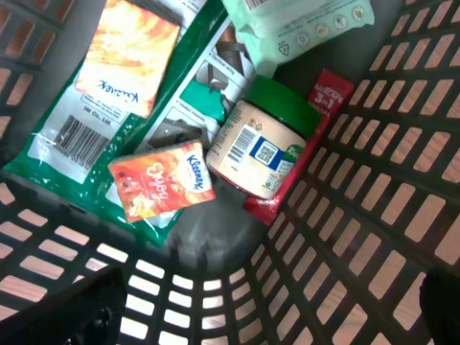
1. Going to the red packet at (333, 89) and then back again, does the gripper move rightward first, in the camera's view? Return JSON.
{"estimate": "yes"}
2. If this photo were rotated 90 degrees counterclockwise, would the red packet at (333, 89) end up nearer the top or bottom? Return JSON.
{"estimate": "top"}
